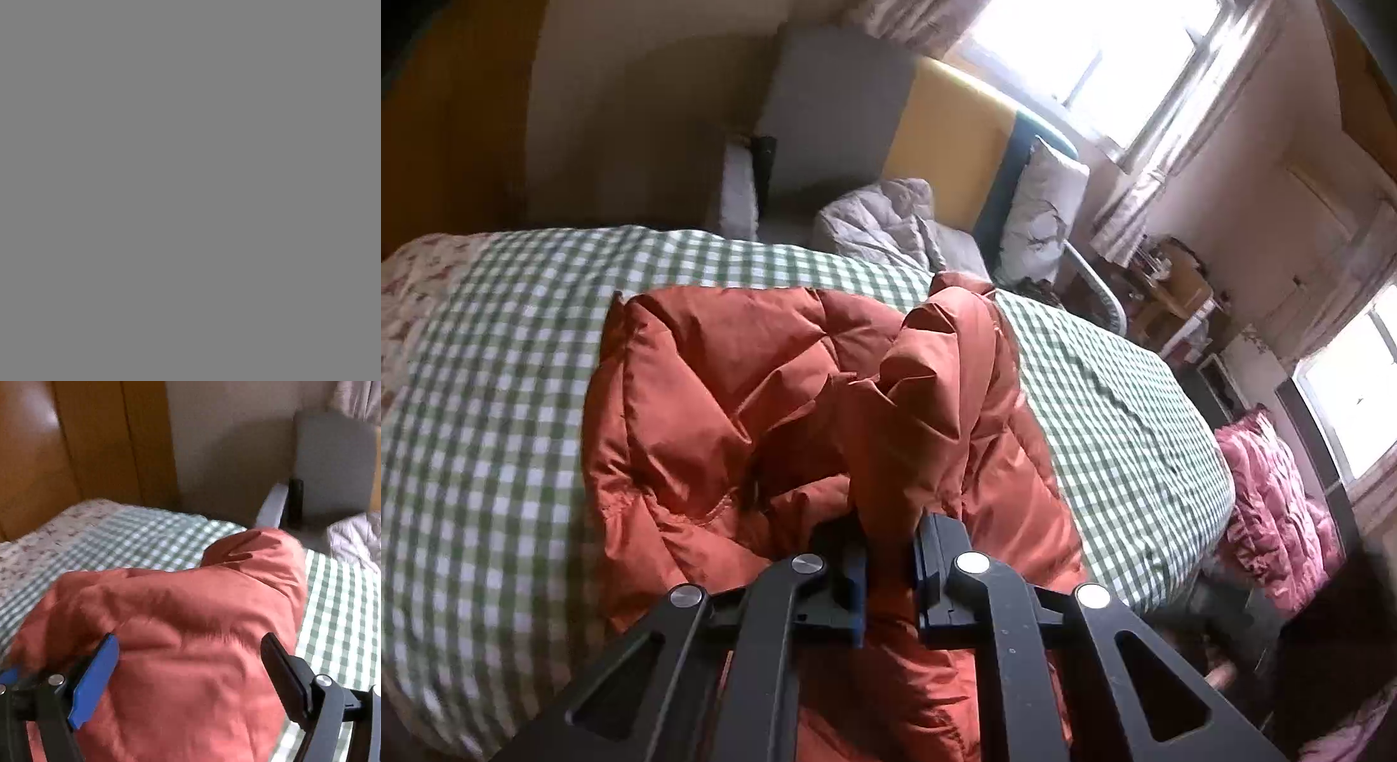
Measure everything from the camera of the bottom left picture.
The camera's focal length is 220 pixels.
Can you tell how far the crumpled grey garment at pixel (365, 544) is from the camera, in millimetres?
580 mm
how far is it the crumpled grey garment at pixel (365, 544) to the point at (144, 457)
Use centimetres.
117.8 cm
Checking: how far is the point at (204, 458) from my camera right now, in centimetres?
125.8 cm
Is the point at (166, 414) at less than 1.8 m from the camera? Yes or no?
Yes
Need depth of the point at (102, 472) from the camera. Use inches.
37.2 in
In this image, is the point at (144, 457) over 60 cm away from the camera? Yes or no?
Yes
